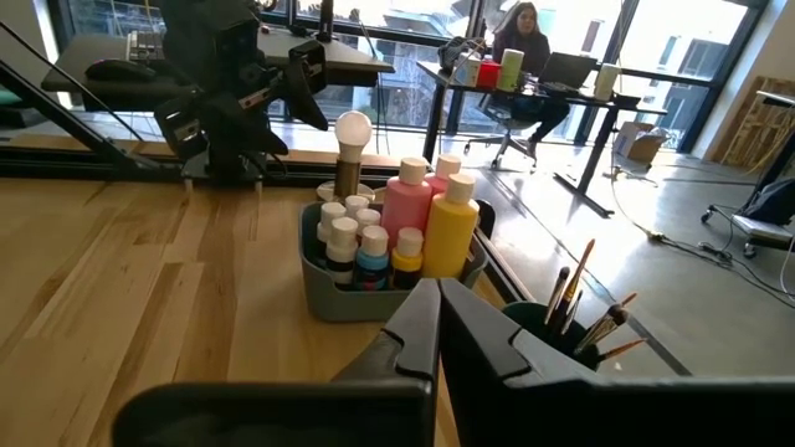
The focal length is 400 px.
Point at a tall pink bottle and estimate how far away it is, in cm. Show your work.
Pixel: (410, 193)
Edge pixels: (384, 200), (429, 208)
Apparent size = √((429 - 384)² + (208 - 200)²) = 46 px
Physical size ≈ 5.0 cm
Depth = focal length × physical size / apparent size = 400 × 5.0 / 46 = 43.5 cm
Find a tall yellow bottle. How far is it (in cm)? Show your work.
Pixel: (454, 206)
Edge pixels: (427, 222), (472, 231)
Apparent size = √((472 - 427)² + (231 - 222)²) = 46 px
Physical size ≈ 4.8 cm
Depth = focal length × physical size / apparent size = 400 × 4.8 / 46 = 41.7 cm
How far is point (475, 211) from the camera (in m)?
0.412
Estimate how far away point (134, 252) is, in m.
0.484
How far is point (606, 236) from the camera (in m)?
2.687
